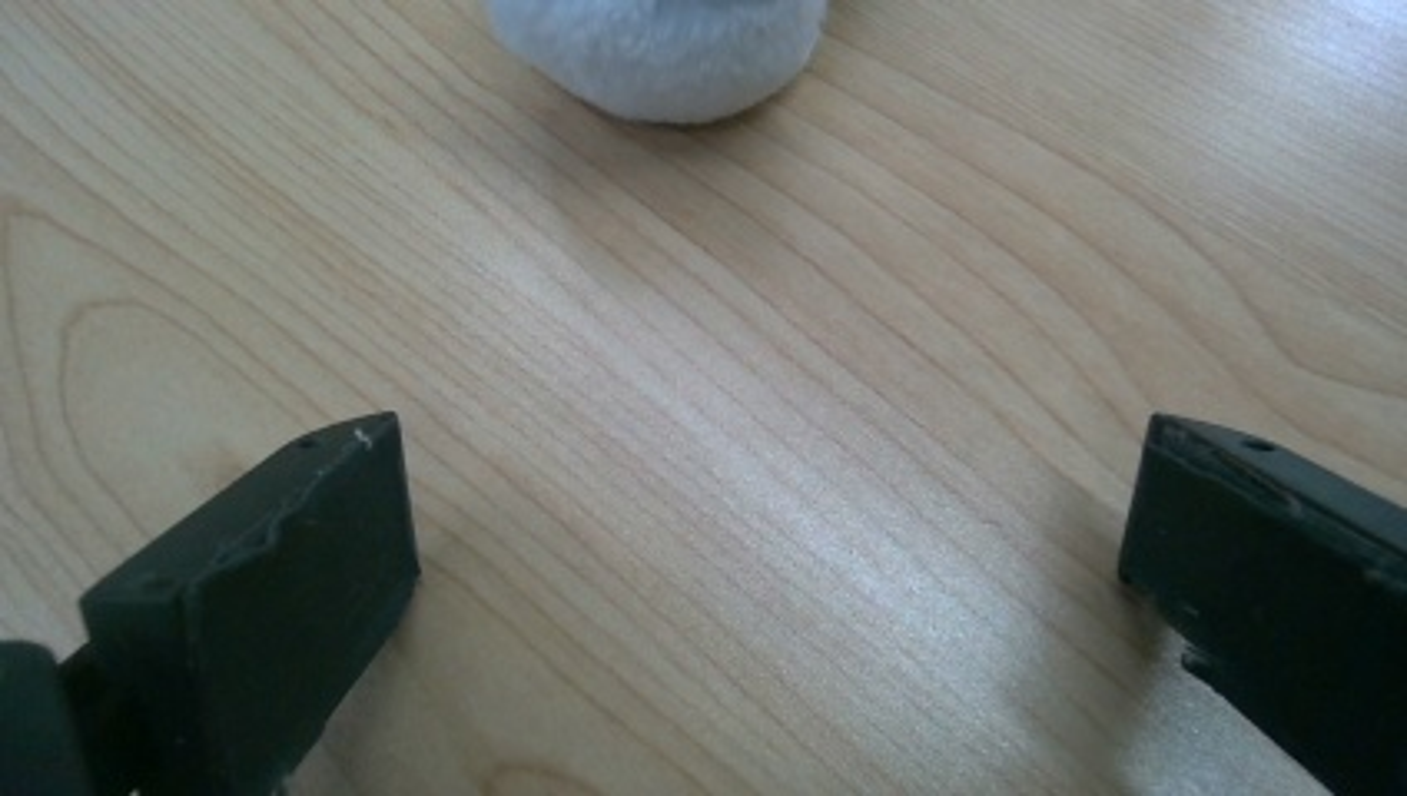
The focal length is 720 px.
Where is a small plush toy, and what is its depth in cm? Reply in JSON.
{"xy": [675, 61], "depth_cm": 10.7}
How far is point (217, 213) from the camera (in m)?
0.125
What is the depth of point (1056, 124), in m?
0.133
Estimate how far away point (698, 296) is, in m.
0.117
